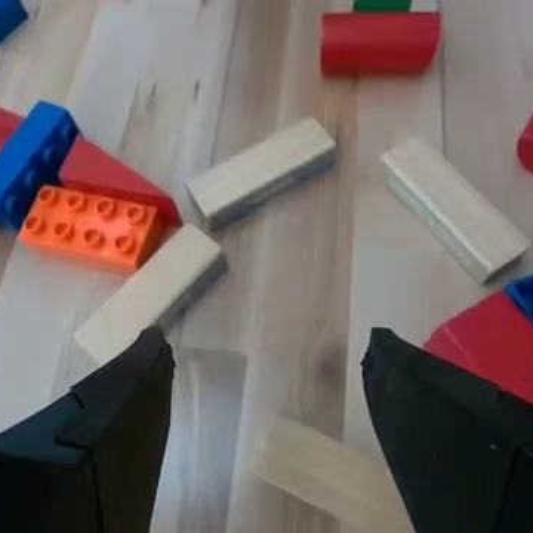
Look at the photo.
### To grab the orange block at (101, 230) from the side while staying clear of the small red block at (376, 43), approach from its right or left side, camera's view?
Left

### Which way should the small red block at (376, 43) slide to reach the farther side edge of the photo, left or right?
Left

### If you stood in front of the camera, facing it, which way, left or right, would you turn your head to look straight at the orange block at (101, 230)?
Right

